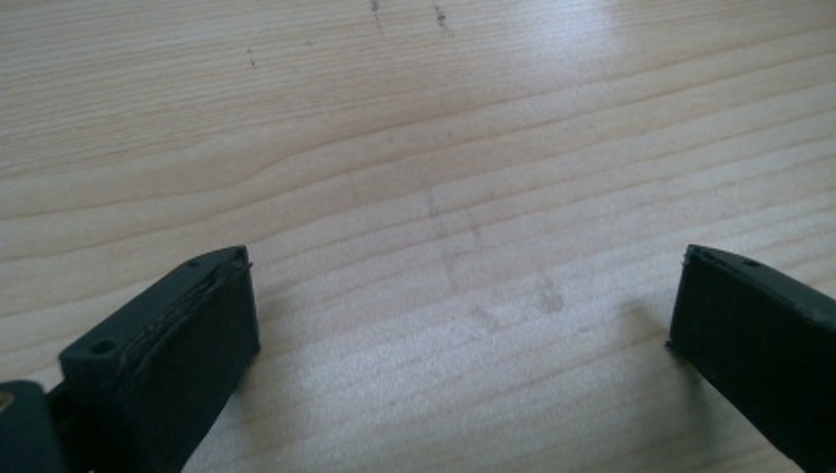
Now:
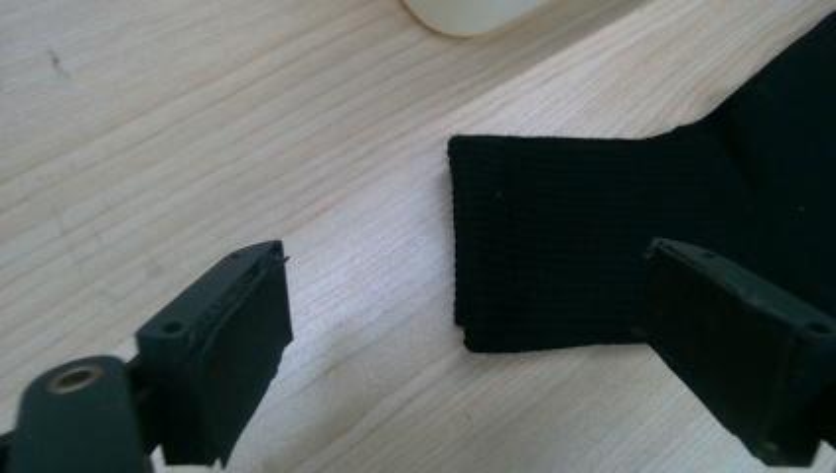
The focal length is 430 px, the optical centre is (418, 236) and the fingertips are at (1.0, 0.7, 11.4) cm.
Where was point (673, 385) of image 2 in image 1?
out of view
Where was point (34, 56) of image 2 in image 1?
[419, 8]
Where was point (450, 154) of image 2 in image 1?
out of view
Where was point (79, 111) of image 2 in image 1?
[463, 74]
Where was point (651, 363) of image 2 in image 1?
out of view
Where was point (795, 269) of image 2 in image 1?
out of view
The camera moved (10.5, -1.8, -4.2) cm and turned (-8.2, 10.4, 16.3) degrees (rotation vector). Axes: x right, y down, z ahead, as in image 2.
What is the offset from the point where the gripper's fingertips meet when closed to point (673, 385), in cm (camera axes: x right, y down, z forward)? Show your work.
Match in image 1: out of view, so can't triangulate
Depth by eye: about 14.4 cm
Right of the camera = (x - centre x) * depth / focal length = (673 - 418) * 14.4 / 430 = 8.5 cm
Down from the camera = (y - centre y) * depth / focal length = (385 - 236) * 14.4 / 430 = 5.0 cm
Offset = (right, down, depth) - fingertips = (8.5, 5.0, 14.4) - (1.0, 0.7, 11.4) = (7.5, 4.3, 3.0) cm
Between the fingers? no
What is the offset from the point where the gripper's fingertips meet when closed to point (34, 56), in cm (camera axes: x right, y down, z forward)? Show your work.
Match in image 1: (419, 8)
Lens distortion: small
Without the rotation = (419, 8) rotated by (8.2, -10.4, -16.3) degrees = (255, -64)
Disparity in x = 255 - 34 = 221 px
Pixels from centre = 255 - 418 = -163 px
Depth = (focal length * move right - pixels from centre * move ahead) / disparity = (430 * 10.5 - (-163) * (-4.2)) / 221 = (4515 - 684.6) / 221 = 3830.4 / 221 = 17.3 cm
Right of the camera: about -15.6 cm
Down from the camera: about -7.4 cm
Offset = (right, down, depth) - fingertips = (-15.6, -7.4, 17.3) - (1.0, 0.7, 11.4) = (-16.6, -8.1, 5.9) cm
Between the fingers? no
